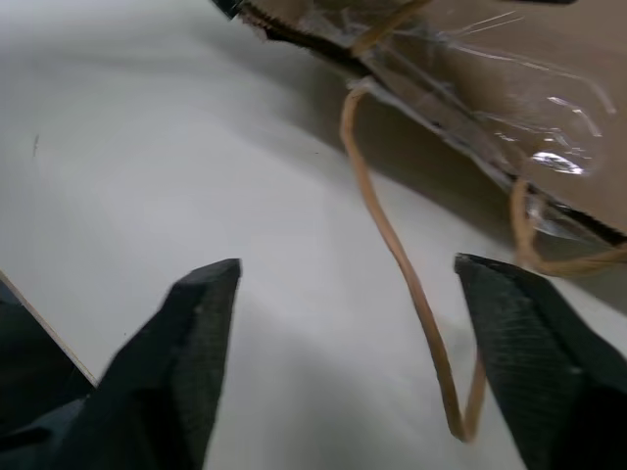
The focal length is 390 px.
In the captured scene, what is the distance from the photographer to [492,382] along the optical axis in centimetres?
8.1

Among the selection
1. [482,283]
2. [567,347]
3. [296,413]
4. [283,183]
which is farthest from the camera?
[283,183]

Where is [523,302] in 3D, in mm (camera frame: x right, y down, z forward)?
(40, 13, 72)

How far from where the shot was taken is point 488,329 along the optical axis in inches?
3.31

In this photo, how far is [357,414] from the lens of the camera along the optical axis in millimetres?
123

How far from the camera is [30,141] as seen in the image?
0.643ft

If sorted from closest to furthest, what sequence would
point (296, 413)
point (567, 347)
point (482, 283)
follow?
point (567, 347) < point (482, 283) < point (296, 413)

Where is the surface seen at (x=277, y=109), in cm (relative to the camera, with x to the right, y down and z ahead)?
(-1.6, -6.6, 20.5)

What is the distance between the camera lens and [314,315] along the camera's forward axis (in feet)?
0.47

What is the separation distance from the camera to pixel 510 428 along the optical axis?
0.07m

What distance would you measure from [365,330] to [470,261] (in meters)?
0.06

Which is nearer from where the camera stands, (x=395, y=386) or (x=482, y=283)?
(x=482, y=283)

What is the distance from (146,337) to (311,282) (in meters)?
0.09

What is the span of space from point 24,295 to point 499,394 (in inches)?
6.67

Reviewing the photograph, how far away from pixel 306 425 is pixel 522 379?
0.07 metres

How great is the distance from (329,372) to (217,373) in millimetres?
62

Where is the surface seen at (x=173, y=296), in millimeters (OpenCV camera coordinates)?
(-26, 12, 76)

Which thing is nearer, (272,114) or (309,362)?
(309,362)

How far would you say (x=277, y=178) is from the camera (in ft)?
0.60

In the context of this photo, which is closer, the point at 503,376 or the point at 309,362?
the point at 503,376

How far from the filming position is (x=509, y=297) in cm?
7.6

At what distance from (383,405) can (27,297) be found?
5.58 inches

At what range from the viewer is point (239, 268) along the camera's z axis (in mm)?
102
